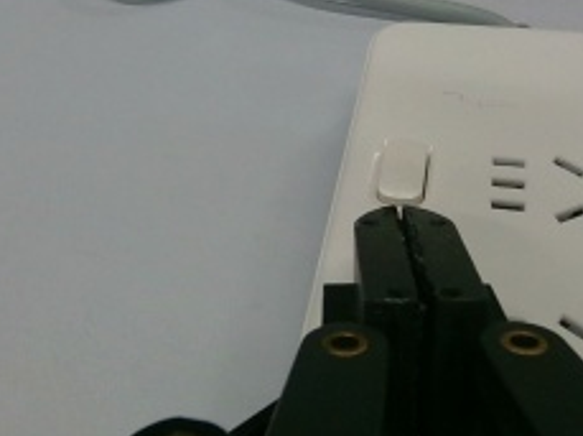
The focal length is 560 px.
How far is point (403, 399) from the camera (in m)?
0.074
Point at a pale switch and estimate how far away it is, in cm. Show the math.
Location: (403, 169)
Edges: (378, 173), (426, 173)
Span in the image = 426 - 378 = 48 px
Actual span: about 1.2 cm
Distance = focal length * actual span / span in the image = 560 * 1.2 / 48 = 14.0 cm
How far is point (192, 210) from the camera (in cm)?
16.7
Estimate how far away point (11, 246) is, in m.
0.164
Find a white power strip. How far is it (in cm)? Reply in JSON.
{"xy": [525, 230], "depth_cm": 12.3}
